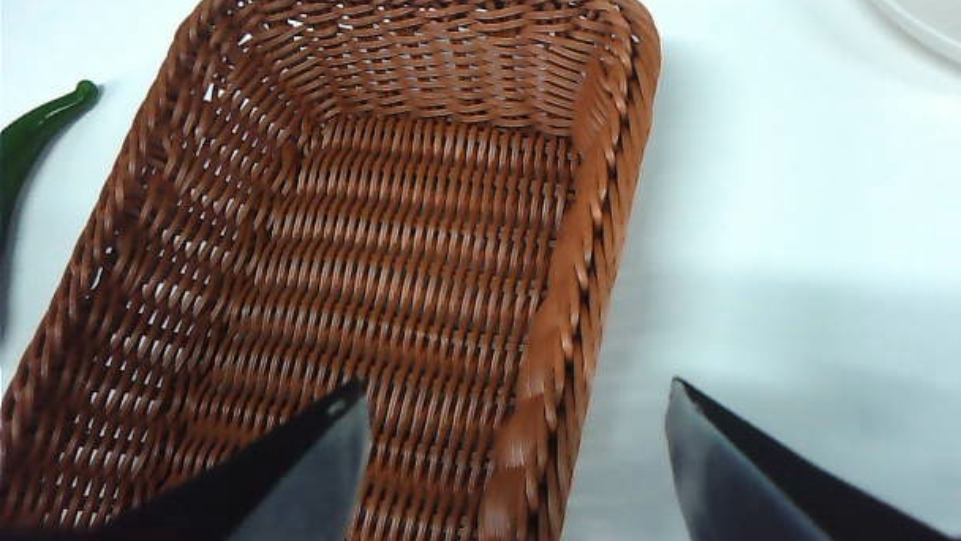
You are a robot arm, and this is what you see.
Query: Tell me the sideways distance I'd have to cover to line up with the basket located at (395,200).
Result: Approximately 5.2 cm to the left.
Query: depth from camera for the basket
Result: 30.6 cm, roughly.
